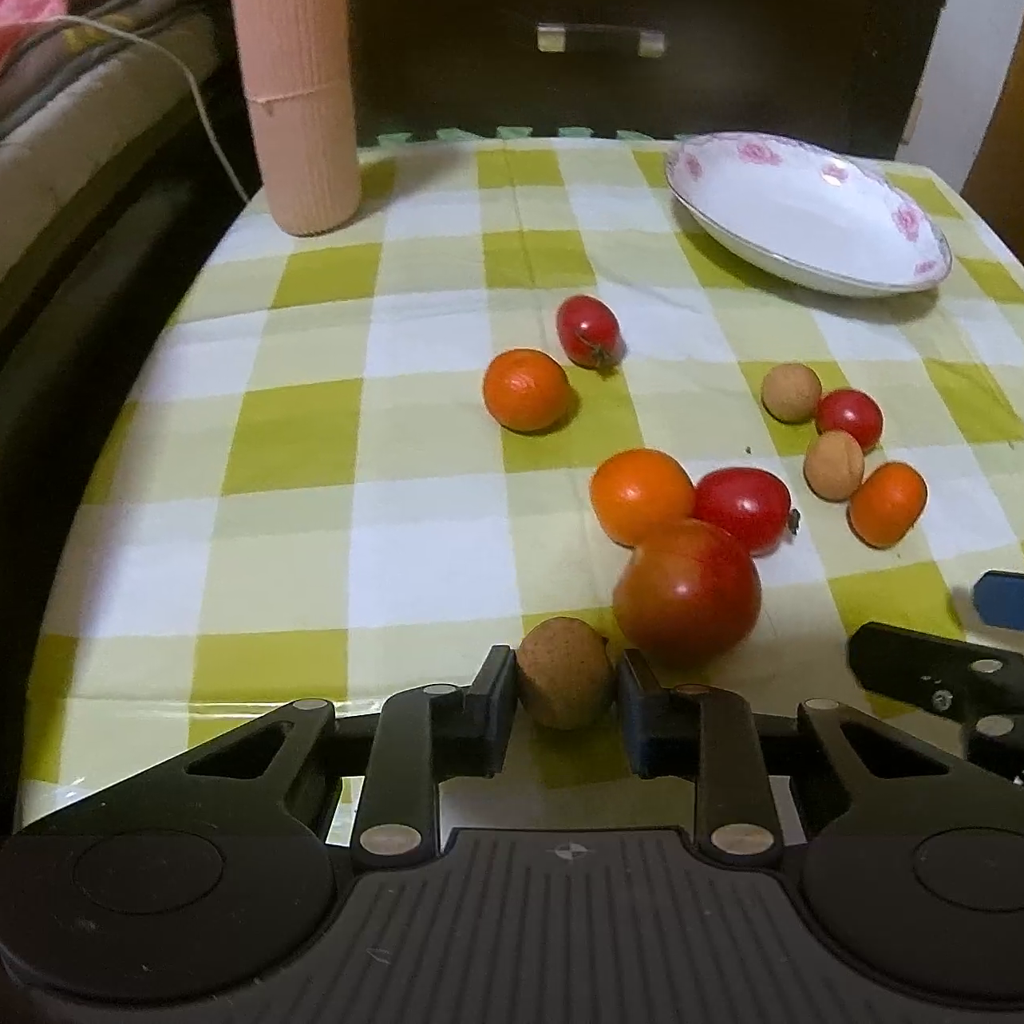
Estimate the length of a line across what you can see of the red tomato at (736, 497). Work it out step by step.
Actual size ≈ 3.5 cm
Opposite edges: (704, 476), (787, 531)
Size in pixels = sqrt((787 - 704)^2 + (531 - 476)^2) = 100 px
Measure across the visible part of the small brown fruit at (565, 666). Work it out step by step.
Actual size ≈ 2.9 cm
Opposite edges: (560, 616), (573, 729)
Size in pixels = sqrt((573 - 560)^2 + (729 - 616)^2) = 114 px
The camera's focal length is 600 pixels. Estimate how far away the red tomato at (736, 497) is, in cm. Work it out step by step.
Depth = focal length * actual size / size in pixels = 600 * 3.5 / 100 = 21.0 cm
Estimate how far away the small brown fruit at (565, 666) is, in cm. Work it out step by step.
Depth = focal length * actual size / size in pixels = 600 * 2.9 / 114 = 15.3 cm
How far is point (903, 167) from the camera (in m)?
0.400
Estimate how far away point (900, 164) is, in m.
0.401
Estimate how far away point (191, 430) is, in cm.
21.7
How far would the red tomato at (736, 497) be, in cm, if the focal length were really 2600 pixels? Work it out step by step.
Depth = focal length * actual size / size in pixels = 2600 * 3.5 / 100 = 91.0 cm
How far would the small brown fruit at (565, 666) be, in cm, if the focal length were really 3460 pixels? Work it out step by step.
Depth = focal length * actual size / size in pixels = 3460 * 2.9 / 114 = 88.0 cm
